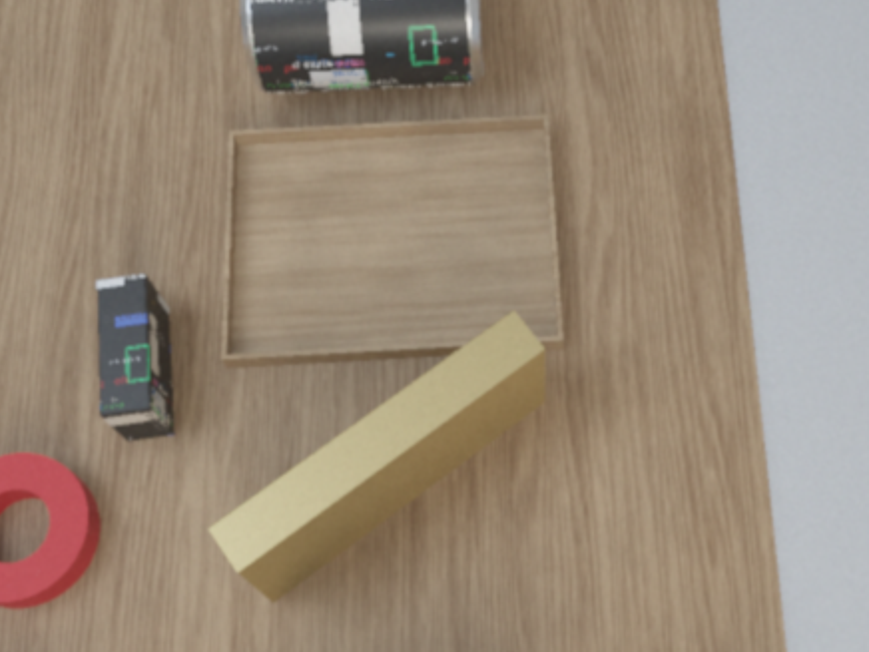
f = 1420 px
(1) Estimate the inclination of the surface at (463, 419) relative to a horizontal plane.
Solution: 89°
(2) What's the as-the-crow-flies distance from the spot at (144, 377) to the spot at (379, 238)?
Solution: 131 millimetres
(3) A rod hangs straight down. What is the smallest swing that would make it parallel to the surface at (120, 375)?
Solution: 90°
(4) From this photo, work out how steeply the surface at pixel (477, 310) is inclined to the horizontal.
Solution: 0°
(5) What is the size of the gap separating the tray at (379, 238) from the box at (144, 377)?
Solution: 25 millimetres
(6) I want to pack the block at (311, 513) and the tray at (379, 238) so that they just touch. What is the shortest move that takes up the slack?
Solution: 8 millimetres
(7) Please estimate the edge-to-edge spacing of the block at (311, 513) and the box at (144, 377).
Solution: 68 millimetres
